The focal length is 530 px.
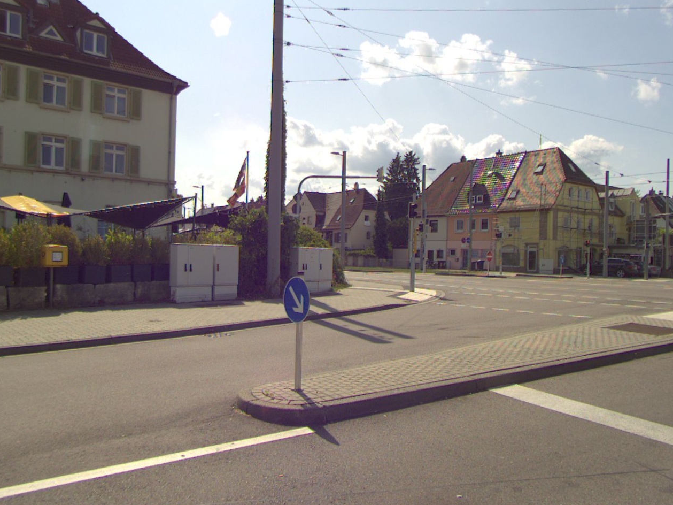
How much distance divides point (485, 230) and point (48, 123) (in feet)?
152

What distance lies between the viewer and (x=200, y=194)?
59.9m

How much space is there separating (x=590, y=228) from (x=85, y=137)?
5189 centimetres

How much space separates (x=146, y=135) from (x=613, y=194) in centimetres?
5453

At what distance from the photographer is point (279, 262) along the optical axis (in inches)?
675

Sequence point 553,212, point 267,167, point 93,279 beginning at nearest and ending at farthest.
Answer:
point 93,279
point 267,167
point 553,212

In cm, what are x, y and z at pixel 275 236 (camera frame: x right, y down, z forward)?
(-187, -46, 1566)

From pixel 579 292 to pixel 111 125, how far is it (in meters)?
22.9

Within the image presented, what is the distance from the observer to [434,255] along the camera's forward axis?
212 ft

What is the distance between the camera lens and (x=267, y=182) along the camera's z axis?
15.6 meters

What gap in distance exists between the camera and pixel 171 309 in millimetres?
11298

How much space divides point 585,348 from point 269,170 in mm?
10329

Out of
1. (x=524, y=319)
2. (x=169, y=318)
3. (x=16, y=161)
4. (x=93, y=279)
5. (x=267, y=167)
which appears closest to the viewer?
(x=169, y=318)

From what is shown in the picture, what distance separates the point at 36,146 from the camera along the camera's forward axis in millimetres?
24417

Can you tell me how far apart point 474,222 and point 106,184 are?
43.4m

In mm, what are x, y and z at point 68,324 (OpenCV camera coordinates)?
(-4806, 1246, 8962)

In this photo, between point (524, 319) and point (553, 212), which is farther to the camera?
point (553, 212)

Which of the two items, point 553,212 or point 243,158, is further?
point 553,212

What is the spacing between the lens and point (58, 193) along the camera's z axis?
989 inches

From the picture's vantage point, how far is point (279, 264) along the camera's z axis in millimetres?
17164

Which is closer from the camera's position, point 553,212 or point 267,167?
point 267,167

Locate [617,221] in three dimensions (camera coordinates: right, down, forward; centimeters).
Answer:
(3106, -340, 6316)

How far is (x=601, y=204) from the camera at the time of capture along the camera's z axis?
50147 millimetres
